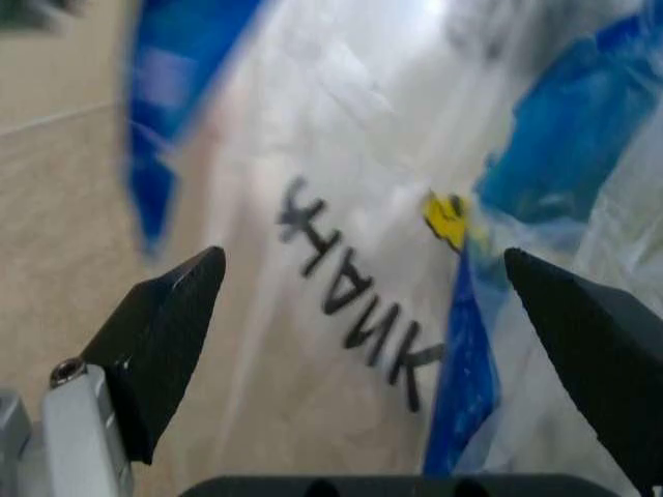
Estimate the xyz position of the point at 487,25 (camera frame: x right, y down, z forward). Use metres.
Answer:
(0.098, -0.104, 0.203)

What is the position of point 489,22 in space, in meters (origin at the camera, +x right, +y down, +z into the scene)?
(0.099, -0.104, 0.201)

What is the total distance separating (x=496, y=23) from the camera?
0.199 meters

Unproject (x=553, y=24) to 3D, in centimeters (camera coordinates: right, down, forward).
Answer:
(12.3, -9.2, 17.9)

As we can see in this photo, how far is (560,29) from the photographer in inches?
6.99

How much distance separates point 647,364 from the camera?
0.068 meters

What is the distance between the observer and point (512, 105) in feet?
0.672

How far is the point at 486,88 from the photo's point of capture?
0.696 feet

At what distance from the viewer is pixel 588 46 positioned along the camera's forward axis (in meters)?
0.174

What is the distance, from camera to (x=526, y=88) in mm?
197

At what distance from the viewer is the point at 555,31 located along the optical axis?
17.9cm

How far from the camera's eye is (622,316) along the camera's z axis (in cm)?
7.6
